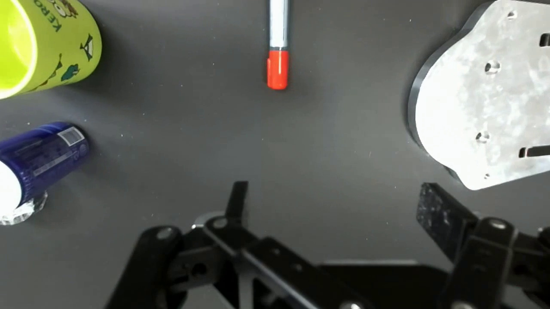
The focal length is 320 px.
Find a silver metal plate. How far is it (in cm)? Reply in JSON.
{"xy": [480, 98], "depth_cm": 31.4}
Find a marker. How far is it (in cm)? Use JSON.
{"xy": [277, 61], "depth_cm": 29.8}
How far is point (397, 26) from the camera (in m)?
0.31
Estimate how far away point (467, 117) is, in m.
0.32
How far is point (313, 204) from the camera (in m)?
0.37
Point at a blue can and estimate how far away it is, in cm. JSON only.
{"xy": [44, 152], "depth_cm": 27.1}
